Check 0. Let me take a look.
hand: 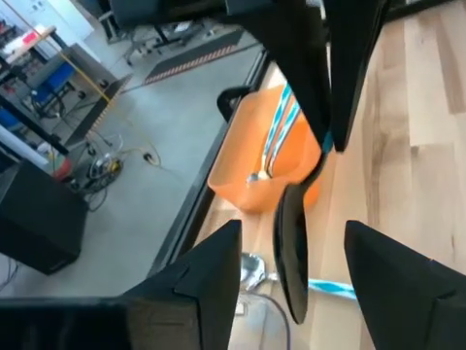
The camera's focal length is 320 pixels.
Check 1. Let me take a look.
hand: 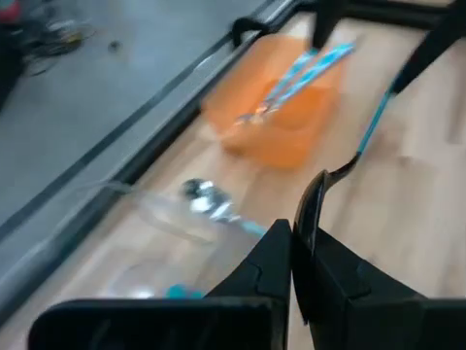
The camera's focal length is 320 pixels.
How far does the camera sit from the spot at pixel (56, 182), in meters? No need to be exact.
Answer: 1.6
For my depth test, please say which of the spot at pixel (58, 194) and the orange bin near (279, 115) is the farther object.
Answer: spot at pixel (58, 194)
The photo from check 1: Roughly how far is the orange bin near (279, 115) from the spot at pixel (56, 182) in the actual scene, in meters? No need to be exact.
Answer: 1.5
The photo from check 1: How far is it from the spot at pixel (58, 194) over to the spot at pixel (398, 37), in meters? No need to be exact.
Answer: 1.6
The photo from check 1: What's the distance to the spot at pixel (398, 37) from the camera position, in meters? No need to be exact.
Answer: 0.5
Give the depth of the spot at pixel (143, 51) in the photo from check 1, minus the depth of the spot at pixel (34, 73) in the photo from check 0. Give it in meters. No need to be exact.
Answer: -1.7
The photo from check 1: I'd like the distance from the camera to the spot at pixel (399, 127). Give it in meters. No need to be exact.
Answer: 0.4
